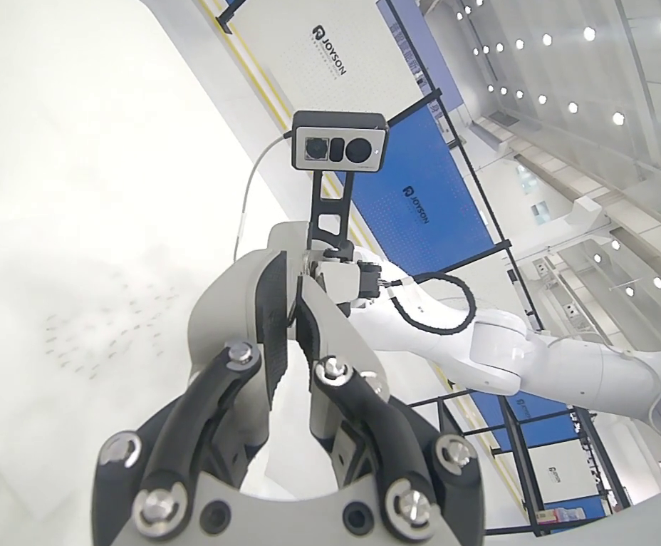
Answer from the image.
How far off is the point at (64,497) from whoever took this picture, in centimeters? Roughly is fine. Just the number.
21
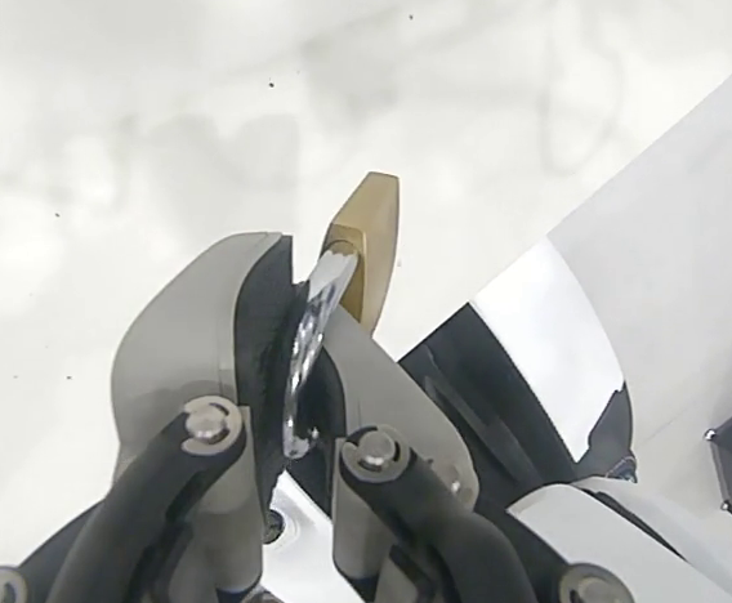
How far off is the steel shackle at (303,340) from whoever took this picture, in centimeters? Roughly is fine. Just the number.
11
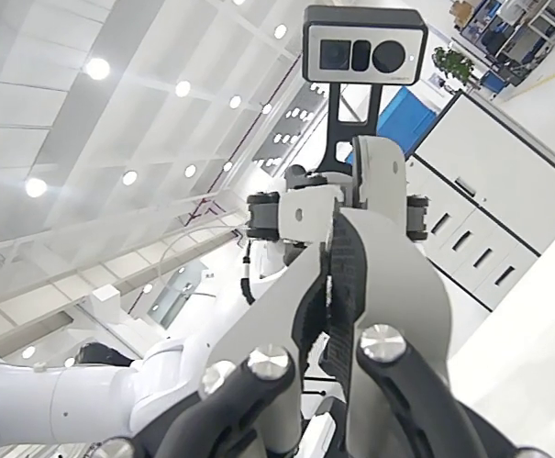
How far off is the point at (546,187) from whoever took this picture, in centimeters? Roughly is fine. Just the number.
210
